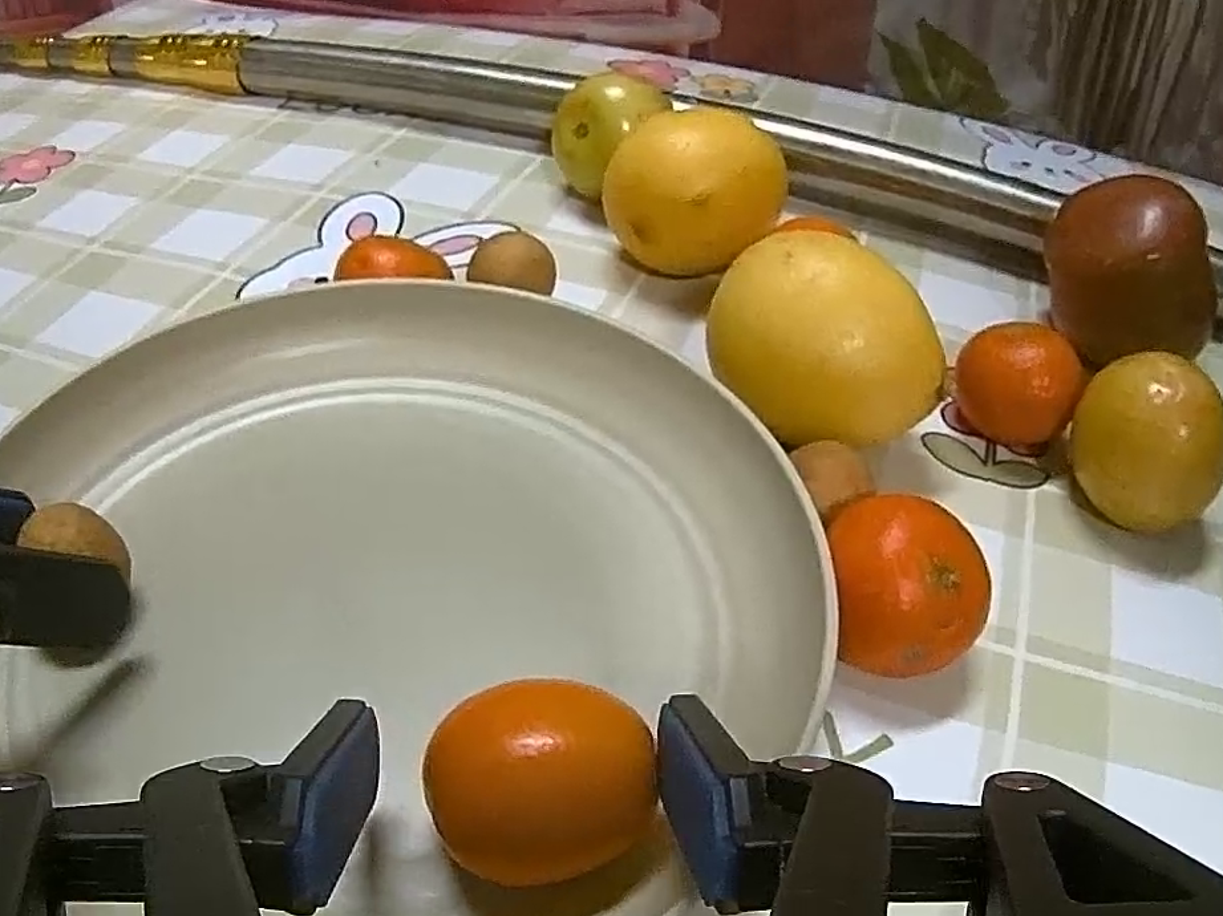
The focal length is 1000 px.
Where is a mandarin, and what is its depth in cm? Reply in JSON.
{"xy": [541, 782], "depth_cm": 14.8}
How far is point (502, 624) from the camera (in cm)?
21.0
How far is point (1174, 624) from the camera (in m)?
0.207
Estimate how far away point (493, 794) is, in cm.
14.9
